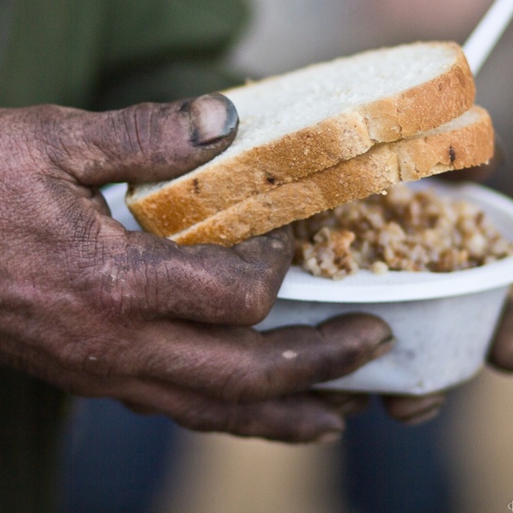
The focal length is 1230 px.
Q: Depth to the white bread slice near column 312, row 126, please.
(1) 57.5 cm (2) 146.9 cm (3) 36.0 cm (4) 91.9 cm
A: (3) 36.0 cm
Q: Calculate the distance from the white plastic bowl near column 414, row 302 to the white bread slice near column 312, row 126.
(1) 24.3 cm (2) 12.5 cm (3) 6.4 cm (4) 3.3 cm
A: (3) 6.4 cm
